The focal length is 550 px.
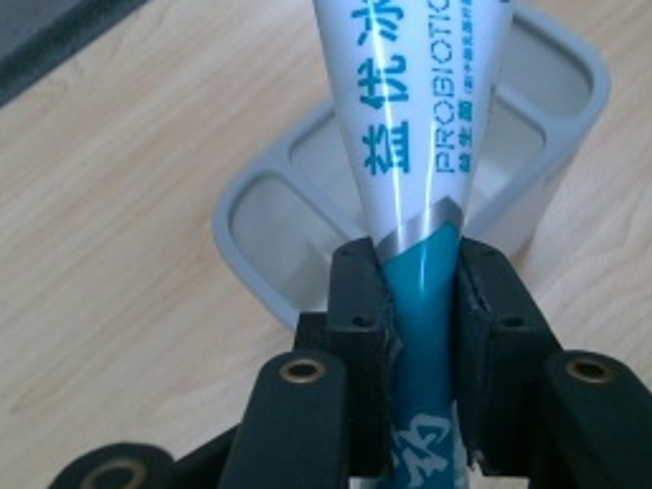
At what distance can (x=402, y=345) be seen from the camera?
0.299 ft

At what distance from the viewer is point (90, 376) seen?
0.979ft

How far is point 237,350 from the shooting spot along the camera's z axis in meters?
0.292

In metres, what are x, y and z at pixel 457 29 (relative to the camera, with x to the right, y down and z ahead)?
(0.021, -0.034, 0.086)

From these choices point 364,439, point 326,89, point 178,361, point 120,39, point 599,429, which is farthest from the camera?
point 120,39

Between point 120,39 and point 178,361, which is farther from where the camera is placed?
point 120,39

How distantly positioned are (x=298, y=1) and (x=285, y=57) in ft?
0.163

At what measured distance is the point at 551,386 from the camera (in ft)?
0.224

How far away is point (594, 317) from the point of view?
0.887ft

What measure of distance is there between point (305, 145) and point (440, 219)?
128 millimetres

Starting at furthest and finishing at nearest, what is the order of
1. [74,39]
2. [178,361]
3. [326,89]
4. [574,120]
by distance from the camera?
[74,39], [326,89], [178,361], [574,120]

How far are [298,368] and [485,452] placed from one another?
31 millimetres

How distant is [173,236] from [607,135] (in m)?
0.258

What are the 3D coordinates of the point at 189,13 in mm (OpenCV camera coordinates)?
(-96, -163, 397)

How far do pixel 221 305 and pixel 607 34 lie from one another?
11.40 inches

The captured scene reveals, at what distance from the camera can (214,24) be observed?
0.389 meters

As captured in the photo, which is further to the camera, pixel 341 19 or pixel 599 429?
pixel 341 19

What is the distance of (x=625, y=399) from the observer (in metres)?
0.064

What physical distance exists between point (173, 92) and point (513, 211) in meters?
0.256

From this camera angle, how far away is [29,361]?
1.008ft

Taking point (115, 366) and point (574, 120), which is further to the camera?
point (115, 366)

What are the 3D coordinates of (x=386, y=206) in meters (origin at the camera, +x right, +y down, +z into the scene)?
(0.010, -0.006, 0.091)

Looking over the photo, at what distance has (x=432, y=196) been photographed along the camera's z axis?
89 millimetres
